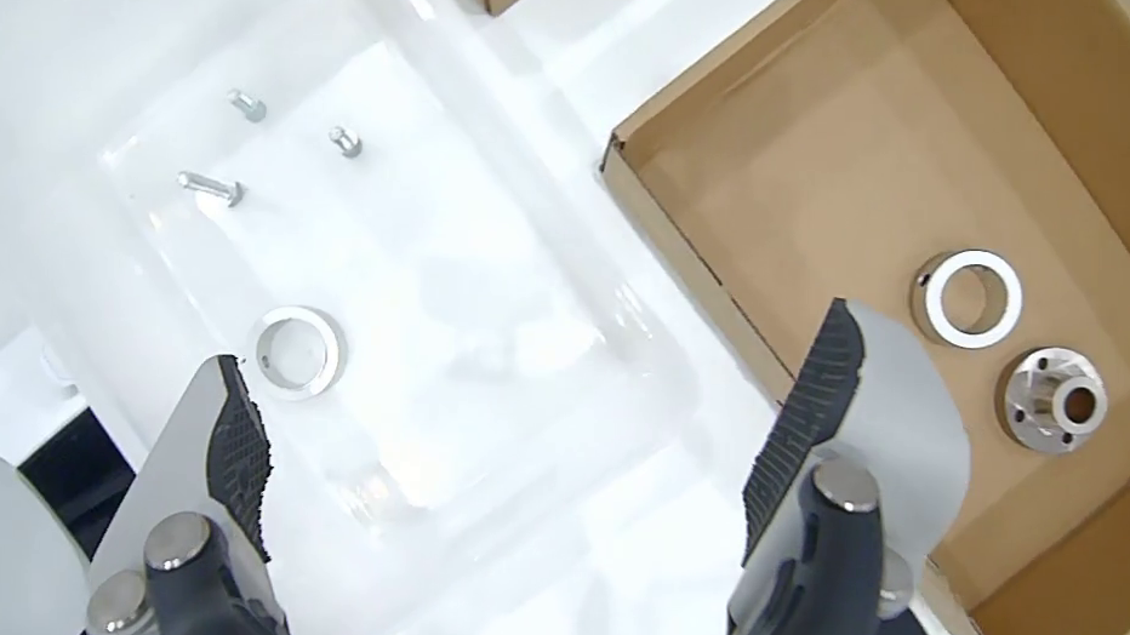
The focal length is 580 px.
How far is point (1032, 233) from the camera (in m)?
0.296
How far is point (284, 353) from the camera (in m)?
0.318
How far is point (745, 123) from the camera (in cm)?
30.3
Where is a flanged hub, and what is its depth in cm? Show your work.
Location: (1053, 401)
Edges: (999, 401), (1107, 401)
Size in the image = 1107 - 999 = 108 px
True size ≈ 5.1 cm
Distance = focal length * true size / size in the image = 580 * 5.1 / 108 = 27.4 cm
